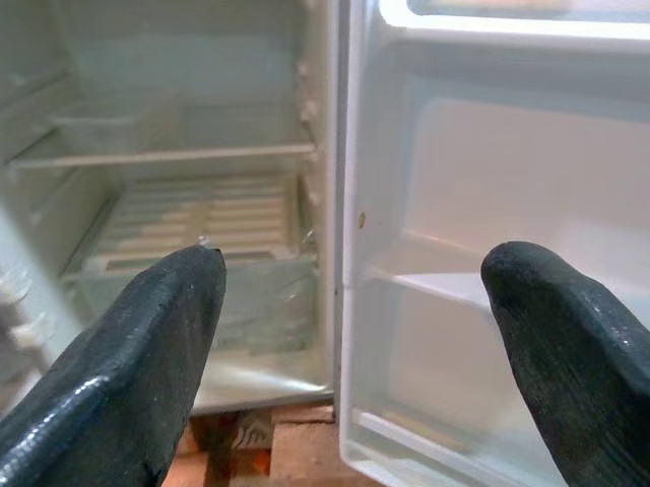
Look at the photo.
Q: Is point 353,146 nearer the camera than point 287,74, or is it the reverse?
A: point 353,146
Q: does point 34,237 sit closer to the lens than point 428,179 does
A: Nope.
Q: distance from camera to point 198,260? In inches, please. Number only.
A: 3.4
Q: what's the real distance point 515,294 to point 198,260
In inches, please. Number only.
A: 2.7
